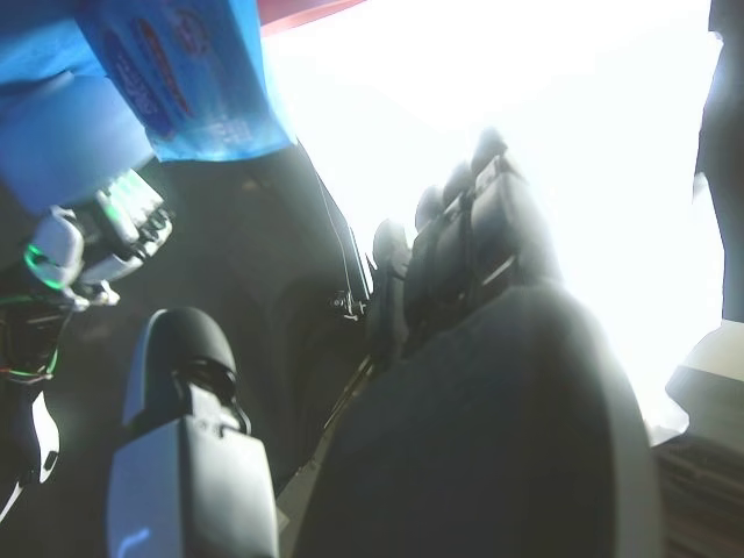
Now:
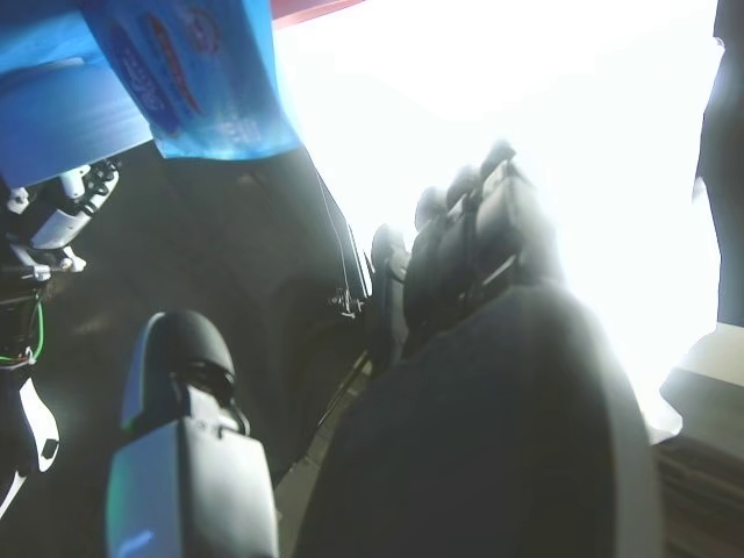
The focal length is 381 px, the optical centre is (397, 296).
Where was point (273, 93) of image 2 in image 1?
[262, 92]
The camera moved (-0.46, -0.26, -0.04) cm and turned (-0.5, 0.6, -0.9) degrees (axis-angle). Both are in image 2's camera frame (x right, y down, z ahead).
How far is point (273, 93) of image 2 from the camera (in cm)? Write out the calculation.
Match in image 1: (262, 92)
Lens distortion: small
With the camera's turn undone = (262, 92) rotated by (0.5, -0.6, 0.9) degrees = (260, 85)
Parallax in x = 260 - 273 = -13 px
Pixels from centre = 260 - 397 = -137 px
Depth = (focal length × move right - pixels from centre × move ahead) / parallax = (381 × (-0.46) - (-137) × (-0.04)) / (-13) = (-175.26 - 5.48) / (-13) = -180.74 / (-13) = 13.9 cm
